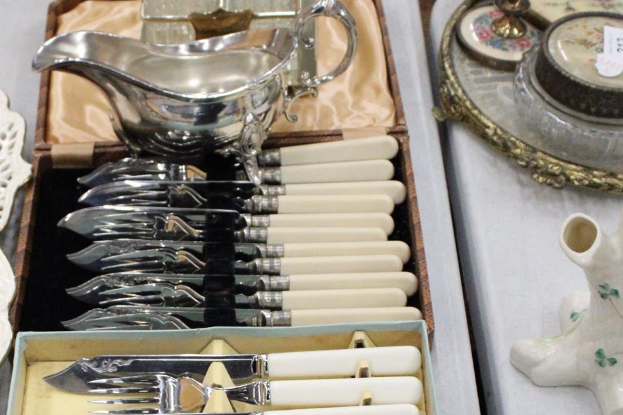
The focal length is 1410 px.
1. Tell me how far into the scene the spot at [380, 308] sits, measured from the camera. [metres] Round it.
About 0.78 m.
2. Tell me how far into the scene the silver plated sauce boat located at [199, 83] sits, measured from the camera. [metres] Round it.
About 0.85 m.
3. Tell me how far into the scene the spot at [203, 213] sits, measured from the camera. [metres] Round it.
About 0.82 m.
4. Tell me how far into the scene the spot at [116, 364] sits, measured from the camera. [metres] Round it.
About 0.75 m.
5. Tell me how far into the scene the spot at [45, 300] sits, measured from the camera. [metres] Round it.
About 0.80 m.
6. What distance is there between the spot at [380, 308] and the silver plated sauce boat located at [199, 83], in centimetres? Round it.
They're about 19 cm apart.
